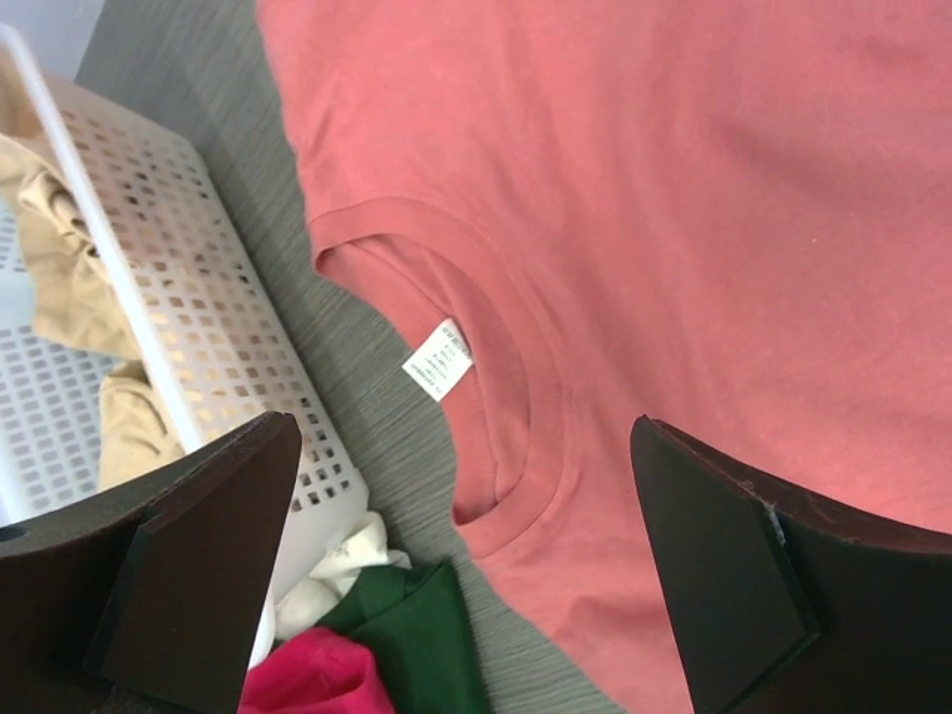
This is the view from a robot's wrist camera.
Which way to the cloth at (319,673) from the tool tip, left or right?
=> left
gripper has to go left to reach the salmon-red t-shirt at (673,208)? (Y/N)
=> N
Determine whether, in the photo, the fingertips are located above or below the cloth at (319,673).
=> above
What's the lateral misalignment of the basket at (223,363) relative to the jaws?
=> 122 millimeters left
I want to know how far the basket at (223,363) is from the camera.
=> 289 millimeters
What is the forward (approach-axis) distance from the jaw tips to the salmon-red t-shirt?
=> 106 millimeters
